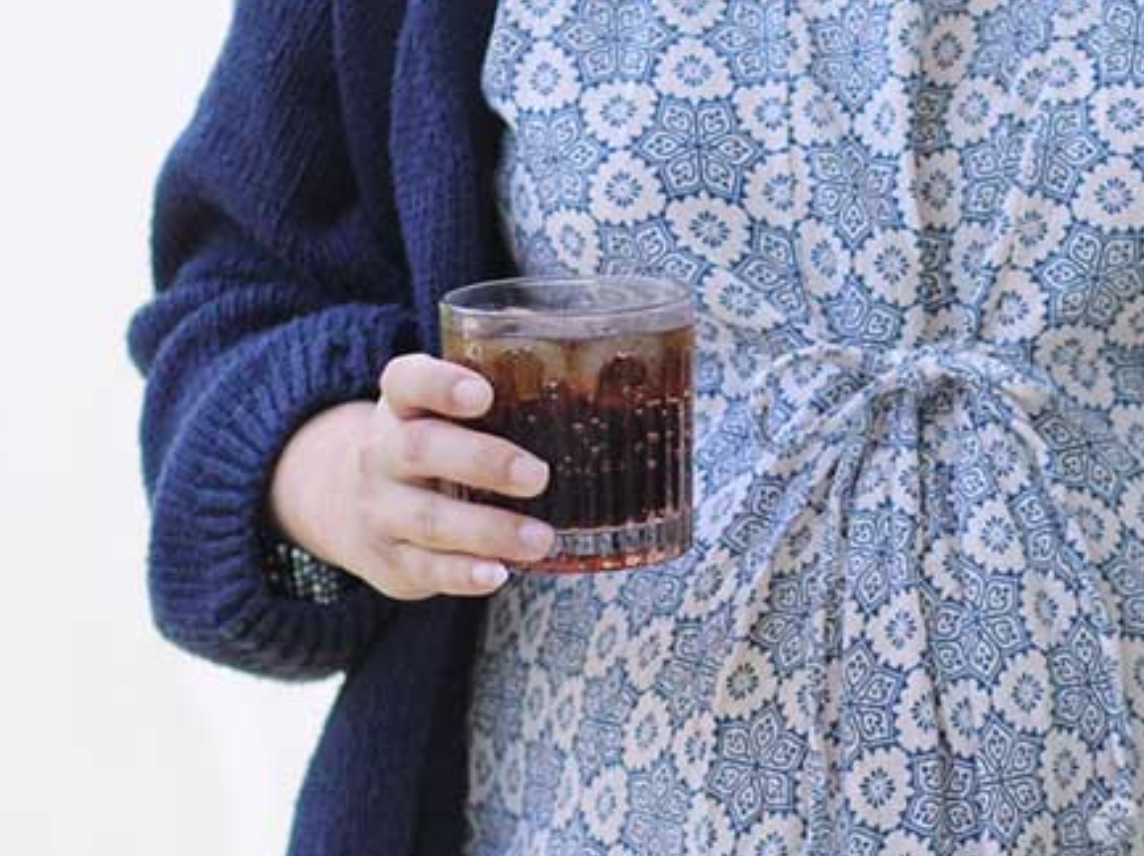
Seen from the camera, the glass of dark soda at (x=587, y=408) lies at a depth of 105 cm.
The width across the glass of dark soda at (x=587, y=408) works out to 9 cm.
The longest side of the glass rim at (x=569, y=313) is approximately 8 cm.
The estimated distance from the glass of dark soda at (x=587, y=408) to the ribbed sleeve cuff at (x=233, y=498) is 19 cm.
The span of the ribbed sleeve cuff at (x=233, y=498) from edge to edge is 13 cm.
